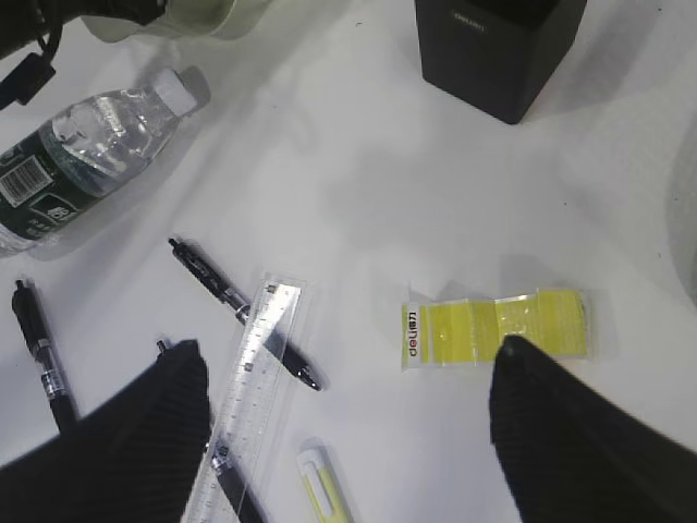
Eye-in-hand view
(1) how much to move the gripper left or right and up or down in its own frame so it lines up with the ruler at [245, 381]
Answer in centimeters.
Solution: To center the ruler at [245, 381] on the tool axis, the gripper moves 6.1 cm to the left and 14.8 cm down.
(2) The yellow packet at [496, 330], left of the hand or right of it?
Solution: With the gripper as reference, the yellow packet at [496, 330] sits to the right.
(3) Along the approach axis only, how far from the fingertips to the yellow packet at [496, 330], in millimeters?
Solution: To be level with the yellow packet at [496, 330], the gripper must still advance 165 mm.
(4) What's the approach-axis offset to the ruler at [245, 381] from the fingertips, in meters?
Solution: Along where the gripper points, the separation between its tips and the ruler at [245, 381] is 0.174 m.
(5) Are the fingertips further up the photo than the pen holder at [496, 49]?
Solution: No.
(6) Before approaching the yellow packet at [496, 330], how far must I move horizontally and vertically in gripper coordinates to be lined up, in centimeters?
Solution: To line the gripper up with the yellow packet at [496, 330] in its own frame, it should move 9.2 cm to the right and 10.7 cm down.
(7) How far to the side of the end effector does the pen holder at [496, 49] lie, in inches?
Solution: Lining my fingers up with the pen holder at [496, 49] takes a sideways move of 3.3 in to the right.
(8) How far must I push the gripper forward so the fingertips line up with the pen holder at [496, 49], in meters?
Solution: In the gripper's forward direction, the gap from the tips to the pen holder at [496, 49] measures 0.199 m.
